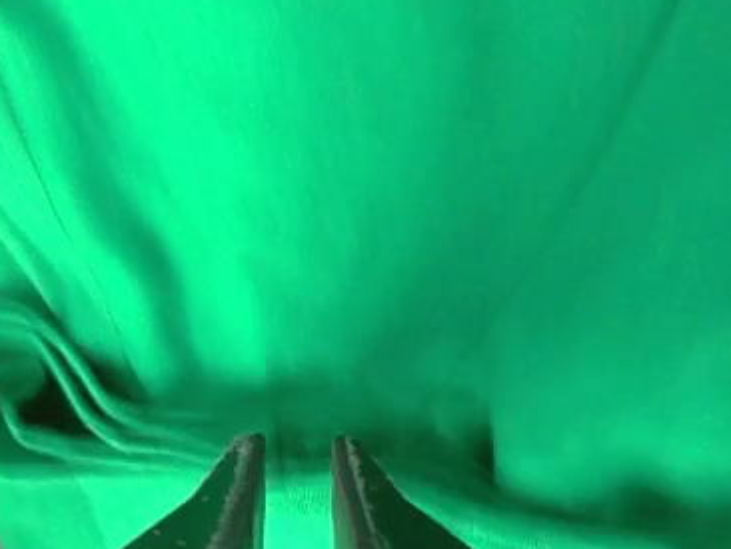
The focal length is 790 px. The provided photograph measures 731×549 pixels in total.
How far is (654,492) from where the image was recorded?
5.39 inches

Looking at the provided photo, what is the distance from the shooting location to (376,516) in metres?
0.102

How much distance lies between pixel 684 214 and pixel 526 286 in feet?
0.088

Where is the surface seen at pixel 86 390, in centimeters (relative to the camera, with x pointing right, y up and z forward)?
(-6.5, -2.7, 17.6)

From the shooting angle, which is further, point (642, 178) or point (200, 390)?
point (200, 390)

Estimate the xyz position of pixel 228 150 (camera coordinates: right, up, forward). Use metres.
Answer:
(-0.025, 0.022, 0.141)

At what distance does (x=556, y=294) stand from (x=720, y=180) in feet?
0.097

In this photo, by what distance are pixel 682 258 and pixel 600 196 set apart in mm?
15

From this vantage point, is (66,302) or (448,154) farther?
(66,302)

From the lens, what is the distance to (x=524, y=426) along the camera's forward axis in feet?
0.464

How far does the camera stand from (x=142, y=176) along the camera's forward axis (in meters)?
0.151

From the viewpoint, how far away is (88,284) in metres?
0.164

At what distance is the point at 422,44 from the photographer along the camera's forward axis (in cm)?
12.5

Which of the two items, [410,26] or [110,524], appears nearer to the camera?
[410,26]

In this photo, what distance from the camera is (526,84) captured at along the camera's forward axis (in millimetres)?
124

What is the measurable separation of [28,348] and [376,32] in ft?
0.372

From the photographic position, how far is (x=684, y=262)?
0.122 metres

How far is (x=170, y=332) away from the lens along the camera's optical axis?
16.1 centimetres

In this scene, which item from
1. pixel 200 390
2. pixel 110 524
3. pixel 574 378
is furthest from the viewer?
pixel 110 524

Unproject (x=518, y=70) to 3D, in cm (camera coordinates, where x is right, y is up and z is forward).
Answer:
(2.3, 3.0, 12.3)

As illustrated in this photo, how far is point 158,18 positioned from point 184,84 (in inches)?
0.46

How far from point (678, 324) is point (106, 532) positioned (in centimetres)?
15.8

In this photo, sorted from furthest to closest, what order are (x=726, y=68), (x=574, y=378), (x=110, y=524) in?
(x=110, y=524) → (x=574, y=378) → (x=726, y=68)
